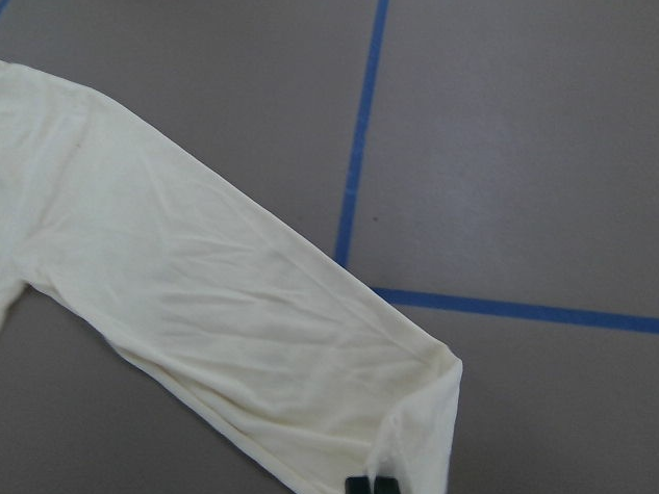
- point (300,34)-point (212,312) closer to camera: point (212,312)
- direct distance the sleeve seen at (204,299)–point (300,34) (centimeters): 26.0
- greater camera distance (point (562,16), the sleeve seen at (204,299)): point (562,16)
- point (506,77) / point (212,312) distance (centimeters): 29.5
- point-to-point distance point (347,473)–point (107,352) (centimeters): 17.5
- point (107,352) camera range (centimeters): 32.1
